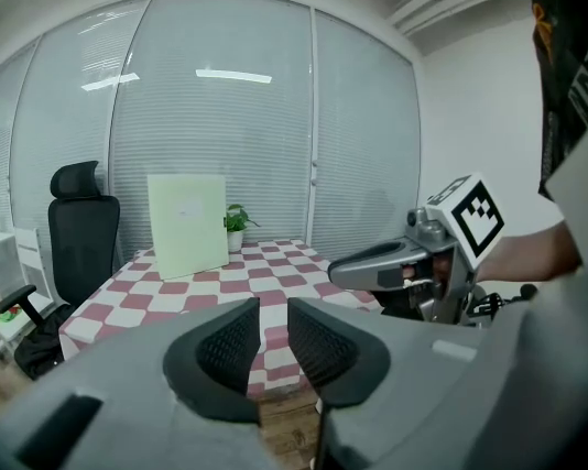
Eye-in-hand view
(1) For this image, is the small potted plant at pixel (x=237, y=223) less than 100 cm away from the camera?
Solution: Yep
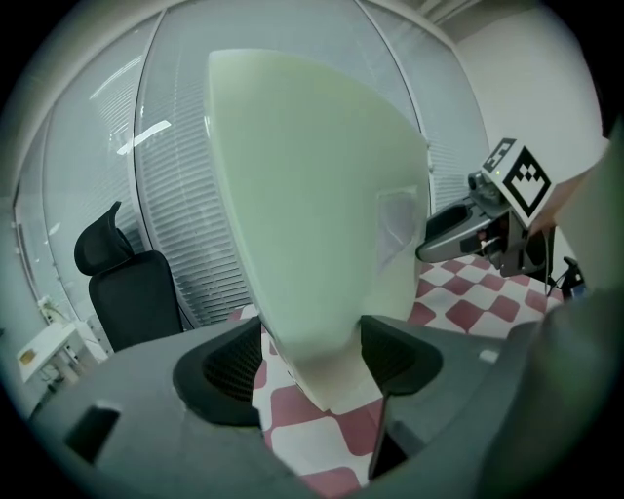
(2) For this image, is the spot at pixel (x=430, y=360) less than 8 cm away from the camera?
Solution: Yep
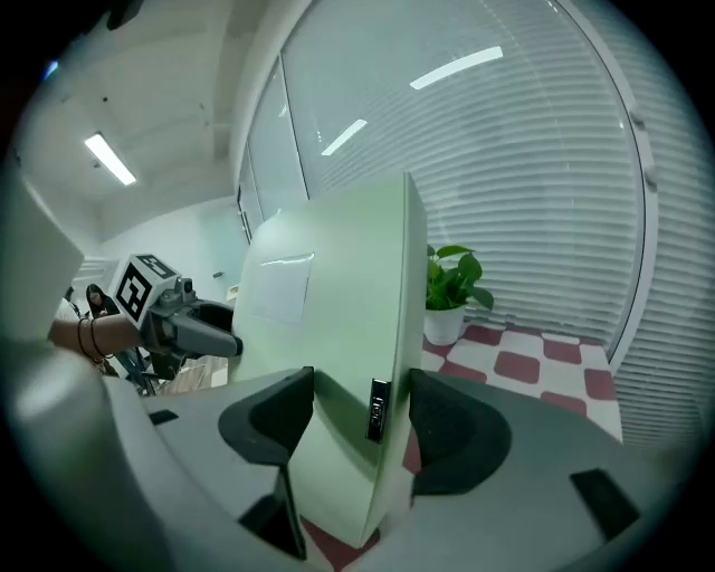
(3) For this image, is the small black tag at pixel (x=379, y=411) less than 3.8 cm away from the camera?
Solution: Nope
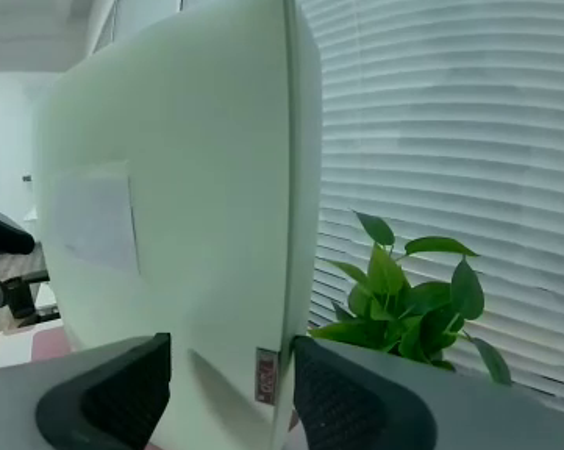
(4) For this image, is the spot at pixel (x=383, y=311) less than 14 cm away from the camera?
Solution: Nope
